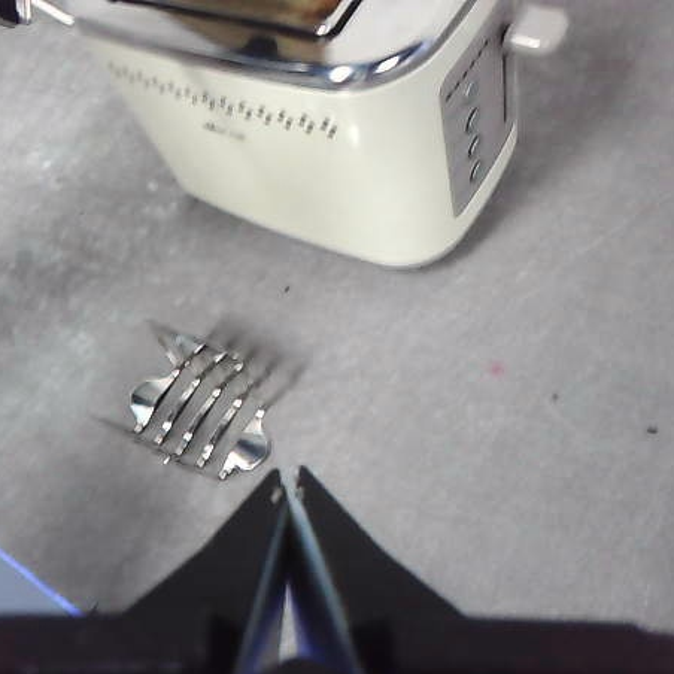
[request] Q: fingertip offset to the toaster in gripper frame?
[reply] right by 1.2in, up by 2.3in, forward by 9.6in
